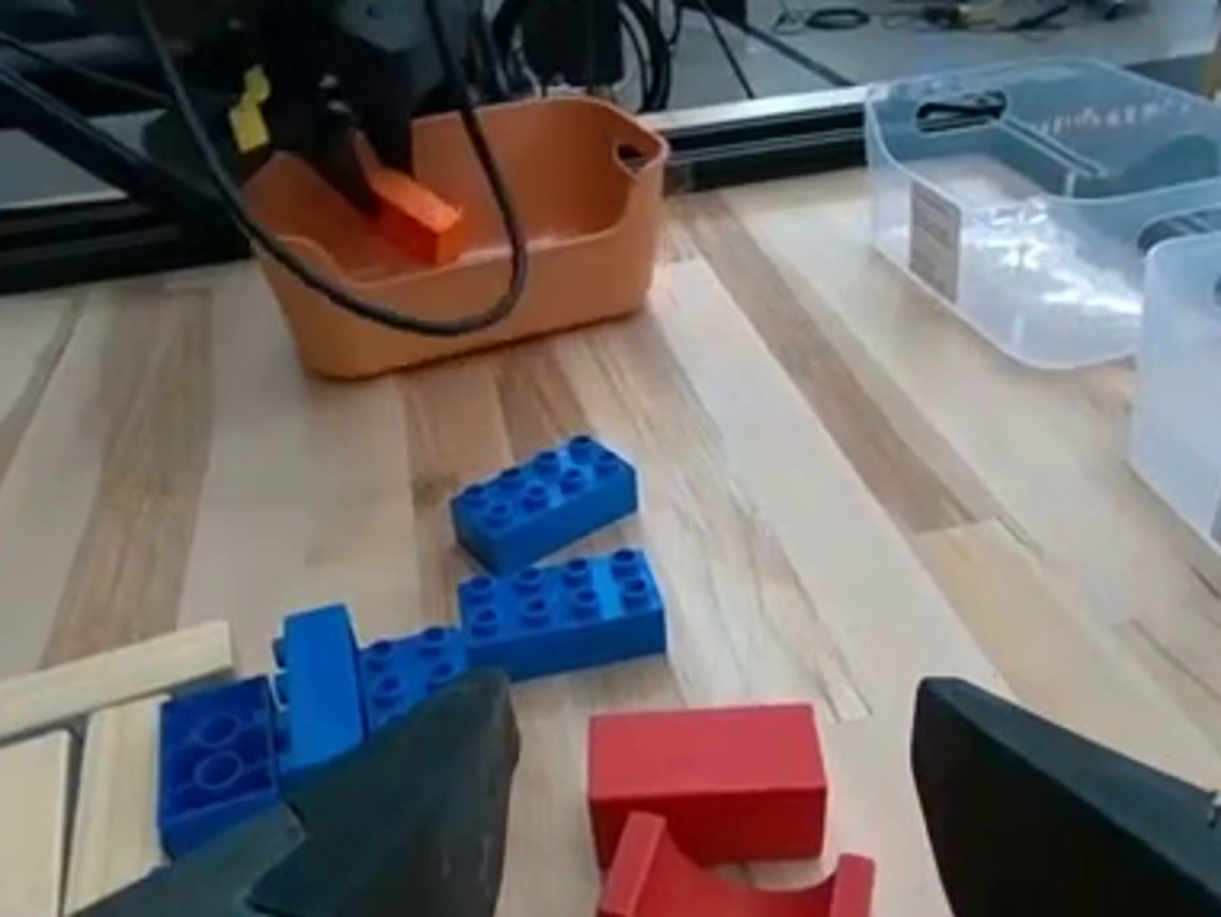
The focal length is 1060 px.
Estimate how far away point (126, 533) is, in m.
0.420
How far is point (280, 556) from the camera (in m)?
0.401
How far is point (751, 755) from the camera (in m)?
0.269
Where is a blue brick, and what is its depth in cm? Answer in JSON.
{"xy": [523, 514], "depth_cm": 37.7}
